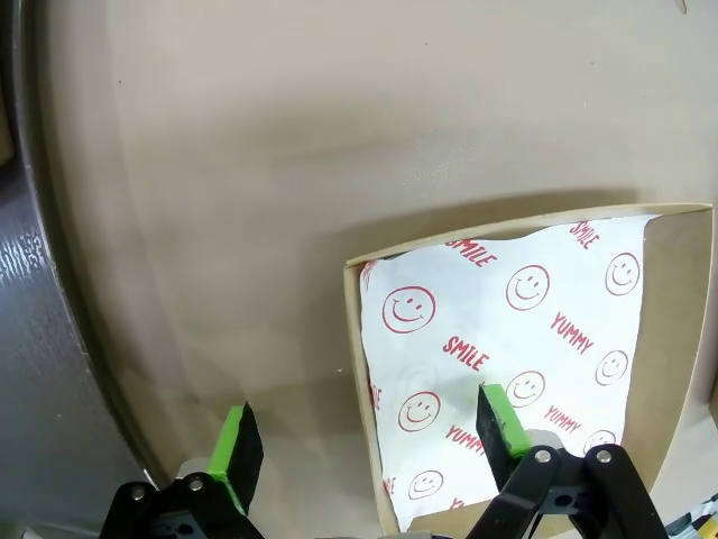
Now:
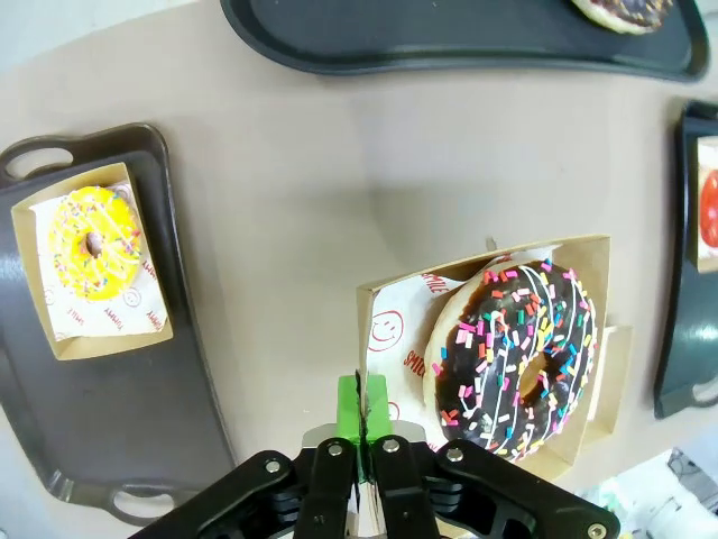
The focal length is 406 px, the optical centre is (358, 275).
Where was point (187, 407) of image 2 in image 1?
[66, 376]
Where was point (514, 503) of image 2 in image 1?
on the gripper
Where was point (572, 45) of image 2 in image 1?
out of view
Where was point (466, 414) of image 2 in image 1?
out of view
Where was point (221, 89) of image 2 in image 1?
out of view
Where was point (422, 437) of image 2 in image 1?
on the gripper
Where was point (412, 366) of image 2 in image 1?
moved
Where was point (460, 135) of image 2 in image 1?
out of view
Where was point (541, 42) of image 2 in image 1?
out of view
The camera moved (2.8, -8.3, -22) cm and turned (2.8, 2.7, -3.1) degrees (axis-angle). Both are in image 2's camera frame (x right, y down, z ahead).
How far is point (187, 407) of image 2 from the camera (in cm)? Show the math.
Match in image 1: (66, 376)
Lens distortion: too large to triangulate
Depth ≈ 35.1 cm
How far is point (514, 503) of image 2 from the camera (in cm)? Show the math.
Match in image 1: it moves with the camera, so can't triangulate
Depth ≈ 7.6 cm
